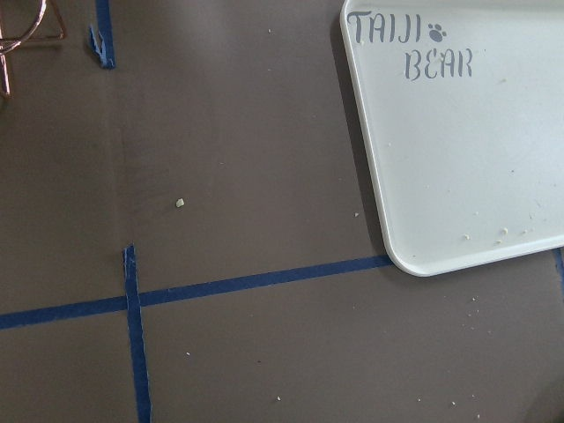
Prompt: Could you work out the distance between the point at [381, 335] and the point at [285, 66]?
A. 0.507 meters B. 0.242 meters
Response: B

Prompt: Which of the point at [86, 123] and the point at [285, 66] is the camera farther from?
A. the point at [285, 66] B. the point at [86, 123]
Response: A

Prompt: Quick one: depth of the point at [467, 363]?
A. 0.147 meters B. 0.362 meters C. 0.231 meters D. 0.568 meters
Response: B

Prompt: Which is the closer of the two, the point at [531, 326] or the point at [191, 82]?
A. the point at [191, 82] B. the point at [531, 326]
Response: A

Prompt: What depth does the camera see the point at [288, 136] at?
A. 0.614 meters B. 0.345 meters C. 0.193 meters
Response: B

